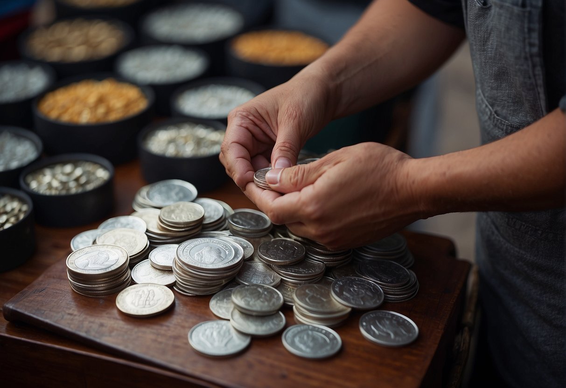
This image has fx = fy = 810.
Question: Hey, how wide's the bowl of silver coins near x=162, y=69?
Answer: A gripper closing on the bowl of silver coins near x=162, y=69 needs an opening of about 3.6 inches.

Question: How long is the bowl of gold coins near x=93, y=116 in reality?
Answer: The overall length of the bowl of gold coins near x=93, y=116 works out to 4.0 inches.

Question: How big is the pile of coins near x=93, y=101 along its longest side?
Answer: The overall length of the pile of coins near x=93, y=101 works out to 3.8 inches.

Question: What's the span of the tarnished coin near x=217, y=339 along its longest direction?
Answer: The object referred to as the tarnished coin near x=217, y=339 is roughly 1.5 inches long.

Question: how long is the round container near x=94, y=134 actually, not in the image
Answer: Measured end to end, the round container near x=94, y=134 is approximately 3.8 inches.

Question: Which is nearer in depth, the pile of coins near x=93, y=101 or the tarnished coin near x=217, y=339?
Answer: Of the pile of coins near x=93, y=101 and the tarnished coin near x=217, y=339, the one in front from the camera's view is the tarnished coin.

